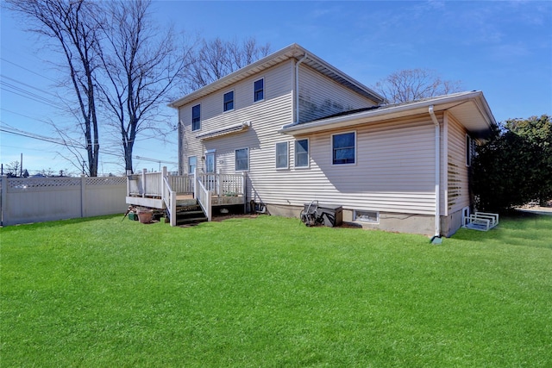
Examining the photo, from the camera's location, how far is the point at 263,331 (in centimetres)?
244

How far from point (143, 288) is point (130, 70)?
2017 centimetres

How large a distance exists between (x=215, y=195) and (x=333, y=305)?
27.2 ft

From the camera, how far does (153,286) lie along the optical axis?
347 cm

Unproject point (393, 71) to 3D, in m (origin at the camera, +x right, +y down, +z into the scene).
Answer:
(10.86, -10.34, 24.02)

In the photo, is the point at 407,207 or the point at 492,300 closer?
the point at 492,300

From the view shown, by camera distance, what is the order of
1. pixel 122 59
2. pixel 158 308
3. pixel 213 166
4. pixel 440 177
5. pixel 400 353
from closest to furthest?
pixel 400 353 < pixel 158 308 < pixel 440 177 < pixel 213 166 < pixel 122 59

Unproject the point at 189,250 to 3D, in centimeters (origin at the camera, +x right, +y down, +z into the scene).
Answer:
(-173, 133, 521)

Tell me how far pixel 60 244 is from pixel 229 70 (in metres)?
22.0

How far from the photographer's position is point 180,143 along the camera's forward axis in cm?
1530

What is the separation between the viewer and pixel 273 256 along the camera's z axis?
15.5ft

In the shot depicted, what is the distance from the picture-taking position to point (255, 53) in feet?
79.9

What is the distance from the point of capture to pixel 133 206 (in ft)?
38.4

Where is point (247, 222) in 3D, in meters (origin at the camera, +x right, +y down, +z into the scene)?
(-0.95, 1.28, 8.57)

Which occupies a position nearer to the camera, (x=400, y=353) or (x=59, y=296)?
(x=400, y=353)

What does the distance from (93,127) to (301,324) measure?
19.8 metres

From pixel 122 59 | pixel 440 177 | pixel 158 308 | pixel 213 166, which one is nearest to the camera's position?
pixel 158 308

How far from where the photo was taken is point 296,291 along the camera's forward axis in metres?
3.29

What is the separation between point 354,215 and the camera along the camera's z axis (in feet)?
26.7

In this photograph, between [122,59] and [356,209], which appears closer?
[356,209]

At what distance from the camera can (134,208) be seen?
1007cm

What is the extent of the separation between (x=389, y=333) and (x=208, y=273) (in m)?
2.56

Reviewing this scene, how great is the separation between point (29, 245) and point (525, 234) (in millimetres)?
12091
